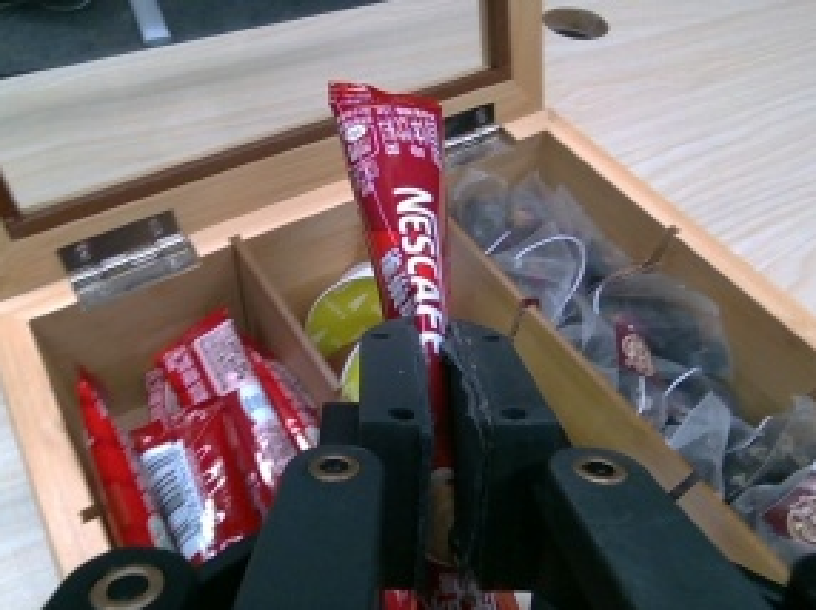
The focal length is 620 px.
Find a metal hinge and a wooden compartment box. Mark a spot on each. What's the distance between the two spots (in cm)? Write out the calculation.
Metal hinge: at (135, 255), depth ~ 20.2 cm
Wooden compartment box: at (258, 198), depth ~ 21.8 cm
Offset across the image ~ 4.3 cm
Depth offset = 21.8 - 20.2 = 1.6 cm
Distance = sqrt(offset across the image**2 + depth offset**2) = sqrt(4.3**2 + 1.6**2) = 4.6 cm
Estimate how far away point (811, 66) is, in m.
0.451
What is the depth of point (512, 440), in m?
0.079
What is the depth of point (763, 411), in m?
0.214
